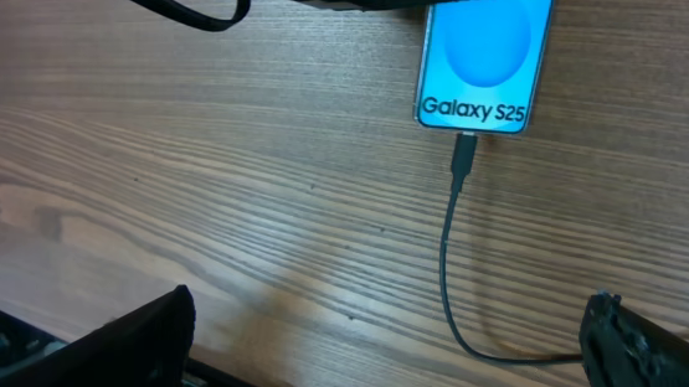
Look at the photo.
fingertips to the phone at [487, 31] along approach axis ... 15.8 cm
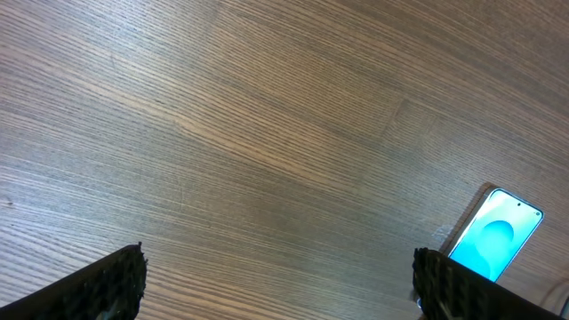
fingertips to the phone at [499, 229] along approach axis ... 15.6 cm
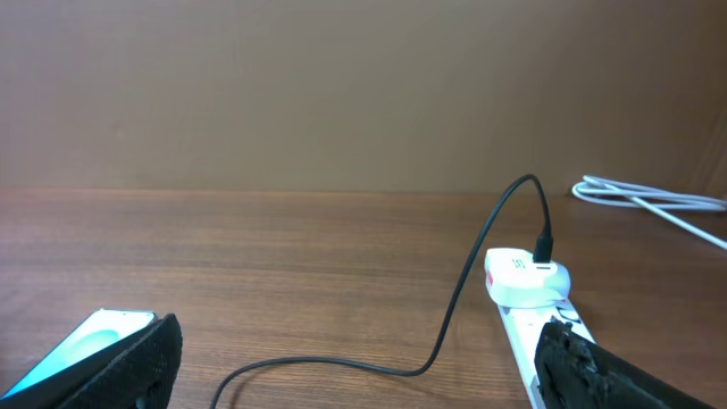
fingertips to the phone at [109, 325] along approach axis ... 19.4 cm
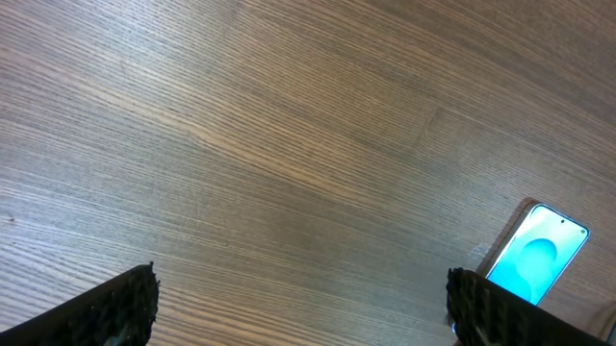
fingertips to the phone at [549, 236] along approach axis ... 15.9 cm
